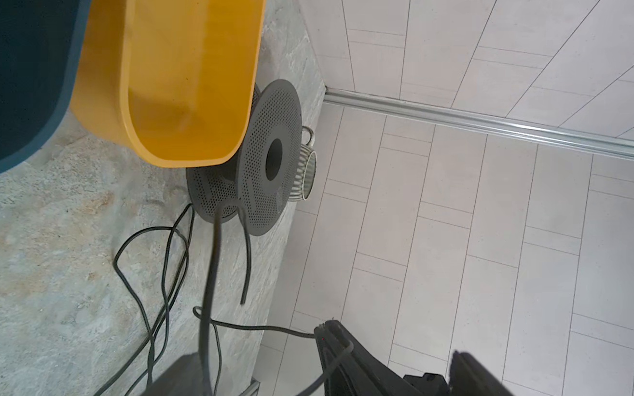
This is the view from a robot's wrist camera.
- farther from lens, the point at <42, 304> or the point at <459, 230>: The point at <459, 230>.
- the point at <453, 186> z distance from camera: 827 mm.
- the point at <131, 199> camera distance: 308 mm.
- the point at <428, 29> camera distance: 589 mm.
